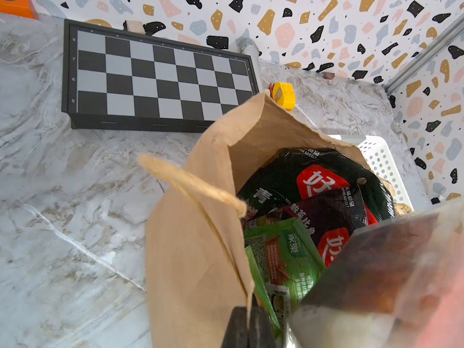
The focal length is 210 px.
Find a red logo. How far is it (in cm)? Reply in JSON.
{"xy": [316, 179], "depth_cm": 23.4}
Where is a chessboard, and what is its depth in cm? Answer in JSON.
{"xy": [139, 82], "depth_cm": 37.8}
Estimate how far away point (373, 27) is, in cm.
58.6
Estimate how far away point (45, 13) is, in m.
0.407
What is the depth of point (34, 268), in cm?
28.6
